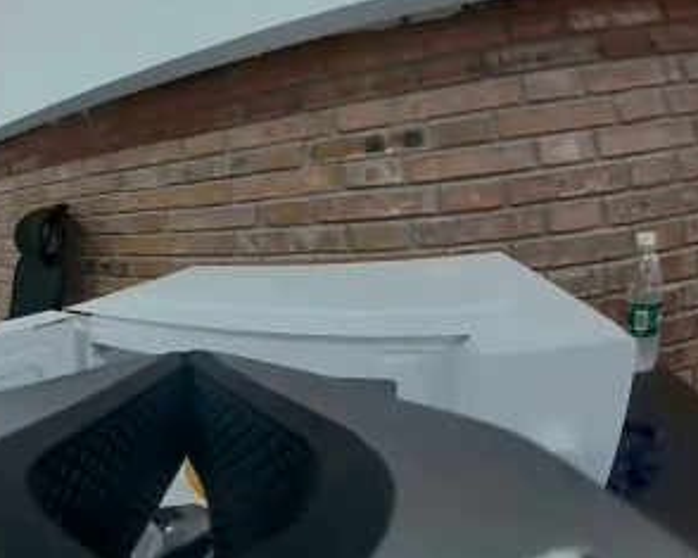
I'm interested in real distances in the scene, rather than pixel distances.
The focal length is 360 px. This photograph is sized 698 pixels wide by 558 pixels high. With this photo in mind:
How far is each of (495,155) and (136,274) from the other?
87.3cm

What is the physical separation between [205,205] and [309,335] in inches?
24.52

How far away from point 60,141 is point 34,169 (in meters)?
0.176

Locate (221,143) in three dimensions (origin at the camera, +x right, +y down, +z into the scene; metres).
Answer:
(-0.273, -0.303, 0.736)

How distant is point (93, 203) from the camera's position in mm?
821

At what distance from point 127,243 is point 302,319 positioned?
0.770 meters

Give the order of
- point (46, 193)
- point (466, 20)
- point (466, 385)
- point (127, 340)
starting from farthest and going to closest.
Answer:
point (46, 193), point (466, 20), point (127, 340), point (466, 385)

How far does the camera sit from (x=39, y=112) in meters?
0.651

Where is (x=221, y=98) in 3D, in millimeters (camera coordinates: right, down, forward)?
(-267, -408, 709)

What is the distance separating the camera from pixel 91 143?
780 mm

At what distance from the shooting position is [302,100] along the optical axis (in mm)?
694

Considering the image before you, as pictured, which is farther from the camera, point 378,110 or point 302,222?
point 302,222

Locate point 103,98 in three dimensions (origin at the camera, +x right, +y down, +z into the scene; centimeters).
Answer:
(-59.4, -44.3, 66.7)

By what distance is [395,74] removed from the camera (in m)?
0.663

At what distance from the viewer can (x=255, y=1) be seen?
527 millimetres

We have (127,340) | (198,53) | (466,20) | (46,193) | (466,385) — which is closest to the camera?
(466,385)

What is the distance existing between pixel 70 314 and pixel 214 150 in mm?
569

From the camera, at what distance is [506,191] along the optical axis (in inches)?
27.16

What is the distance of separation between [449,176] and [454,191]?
0.028m

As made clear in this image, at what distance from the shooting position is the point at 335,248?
0.753 m

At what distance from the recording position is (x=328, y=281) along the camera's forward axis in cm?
41.8

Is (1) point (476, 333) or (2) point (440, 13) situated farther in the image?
(2) point (440, 13)
